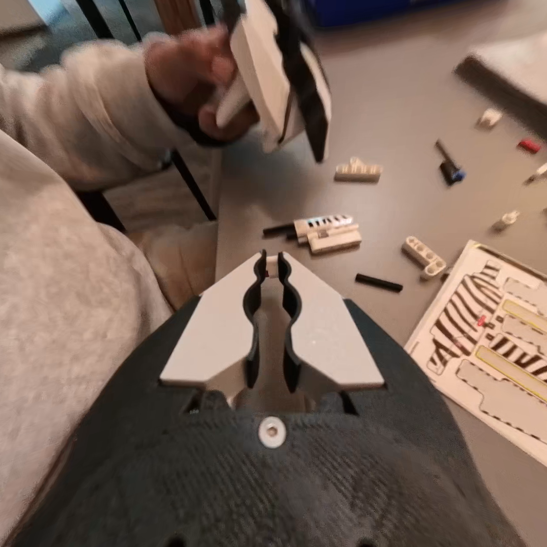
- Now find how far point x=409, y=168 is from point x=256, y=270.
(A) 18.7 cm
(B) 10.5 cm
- (A) 18.7 cm
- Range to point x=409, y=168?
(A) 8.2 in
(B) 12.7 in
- (A) 8.2 in
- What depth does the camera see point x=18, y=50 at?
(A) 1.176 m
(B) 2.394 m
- (B) 2.394 m
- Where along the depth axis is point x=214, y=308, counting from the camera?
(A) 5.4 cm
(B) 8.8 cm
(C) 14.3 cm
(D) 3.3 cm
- (B) 8.8 cm
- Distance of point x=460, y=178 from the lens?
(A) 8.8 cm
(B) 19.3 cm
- (B) 19.3 cm
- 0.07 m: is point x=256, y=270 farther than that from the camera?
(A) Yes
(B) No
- (A) Yes
